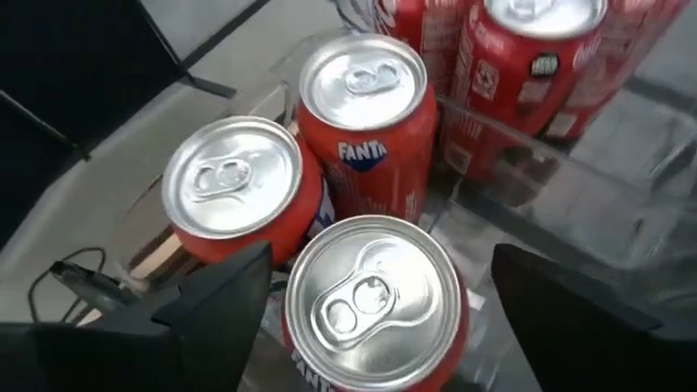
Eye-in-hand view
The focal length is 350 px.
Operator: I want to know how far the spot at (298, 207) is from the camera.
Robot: 132 mm
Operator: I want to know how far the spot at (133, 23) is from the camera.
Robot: 1270 mm
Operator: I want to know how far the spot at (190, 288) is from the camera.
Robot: 72 mm
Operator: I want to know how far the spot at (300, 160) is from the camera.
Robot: 136 mm
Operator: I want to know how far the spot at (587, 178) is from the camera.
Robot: 257 mm
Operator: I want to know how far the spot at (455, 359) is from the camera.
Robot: 110 mm
